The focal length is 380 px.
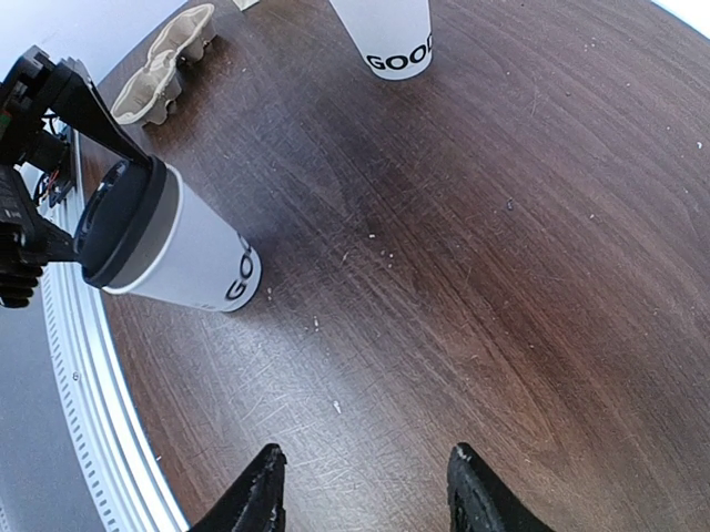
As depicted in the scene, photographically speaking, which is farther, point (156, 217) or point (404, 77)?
point (404, 77)

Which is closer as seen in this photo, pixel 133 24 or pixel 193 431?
pixel 193 431

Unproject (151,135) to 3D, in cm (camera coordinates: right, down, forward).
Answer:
(-26.8, -16.4, 41.3)

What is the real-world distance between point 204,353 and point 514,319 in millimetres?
241

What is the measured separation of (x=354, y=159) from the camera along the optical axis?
0.303 meters

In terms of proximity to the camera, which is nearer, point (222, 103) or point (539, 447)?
point (539, 447)

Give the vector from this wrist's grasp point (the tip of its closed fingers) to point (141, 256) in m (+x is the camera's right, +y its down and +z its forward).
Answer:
(-0.120, -0.058, 0.087)

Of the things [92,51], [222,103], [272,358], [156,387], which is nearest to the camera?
[272,358]

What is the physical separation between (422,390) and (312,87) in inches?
11.66

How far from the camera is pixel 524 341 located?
0.730 ft

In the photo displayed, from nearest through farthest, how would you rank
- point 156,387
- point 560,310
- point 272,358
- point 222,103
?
point 560,310
point 272,358
point 156,387
point 222,103

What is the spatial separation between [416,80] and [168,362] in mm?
338

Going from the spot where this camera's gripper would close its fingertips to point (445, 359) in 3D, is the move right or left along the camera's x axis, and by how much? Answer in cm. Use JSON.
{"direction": "right", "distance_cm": 5.3}

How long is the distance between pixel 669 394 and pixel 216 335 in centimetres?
34.2

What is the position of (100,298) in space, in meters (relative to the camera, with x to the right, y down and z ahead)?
(-0.293, 0.040, 0.353)

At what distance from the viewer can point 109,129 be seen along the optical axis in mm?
154

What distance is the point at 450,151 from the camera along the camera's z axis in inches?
10.99

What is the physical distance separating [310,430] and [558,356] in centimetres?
17.5

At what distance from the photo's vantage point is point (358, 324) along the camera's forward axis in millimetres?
259

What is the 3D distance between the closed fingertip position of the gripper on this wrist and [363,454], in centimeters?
15.6

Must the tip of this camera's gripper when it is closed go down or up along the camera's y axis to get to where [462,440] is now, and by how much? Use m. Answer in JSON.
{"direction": "down", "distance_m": 0.058}

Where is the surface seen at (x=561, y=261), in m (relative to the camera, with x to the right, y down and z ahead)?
(0.136, -0.002, 0.230)

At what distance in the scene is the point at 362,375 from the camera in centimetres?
24.7

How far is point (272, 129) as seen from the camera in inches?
13.54

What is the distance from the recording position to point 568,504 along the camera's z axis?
180 mm

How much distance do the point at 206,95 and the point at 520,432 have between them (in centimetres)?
46.5

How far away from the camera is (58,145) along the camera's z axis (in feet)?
1.520
